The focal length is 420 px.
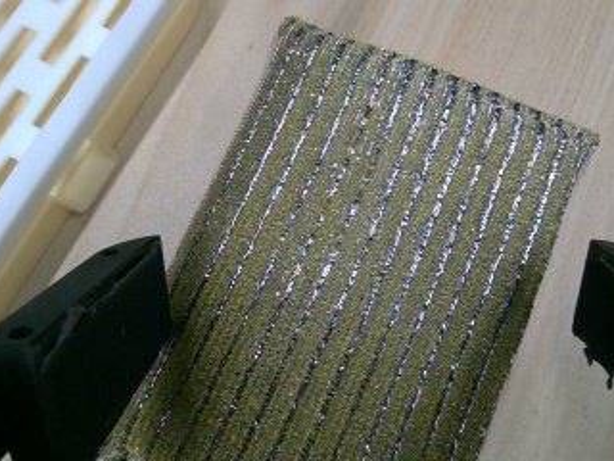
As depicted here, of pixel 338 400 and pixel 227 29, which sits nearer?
pixel 338 400

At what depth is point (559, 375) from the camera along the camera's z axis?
110mm

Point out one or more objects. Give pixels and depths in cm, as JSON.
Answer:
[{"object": "white slotted rack", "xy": [14, 125], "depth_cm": 11.3}]

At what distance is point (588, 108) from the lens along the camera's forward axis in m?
0.122

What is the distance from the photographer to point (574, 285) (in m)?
0.113

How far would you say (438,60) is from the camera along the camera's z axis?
125 millimetres

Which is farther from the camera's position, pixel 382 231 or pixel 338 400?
pixel 382 231

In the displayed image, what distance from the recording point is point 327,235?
0.369 ft

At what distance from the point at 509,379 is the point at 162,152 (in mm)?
116

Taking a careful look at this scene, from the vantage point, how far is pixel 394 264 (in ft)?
0.360

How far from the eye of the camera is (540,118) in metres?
0.118

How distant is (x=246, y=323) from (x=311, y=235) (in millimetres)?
31

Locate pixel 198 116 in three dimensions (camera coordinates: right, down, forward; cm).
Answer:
(-3.1, -3.3, 12.4)

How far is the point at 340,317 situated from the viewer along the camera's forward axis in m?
0.094

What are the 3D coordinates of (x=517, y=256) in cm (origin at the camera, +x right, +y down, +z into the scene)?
(5.8, 0.7, 11.1)

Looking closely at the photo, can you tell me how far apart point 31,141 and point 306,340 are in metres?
0.087

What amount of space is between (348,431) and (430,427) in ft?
0.090
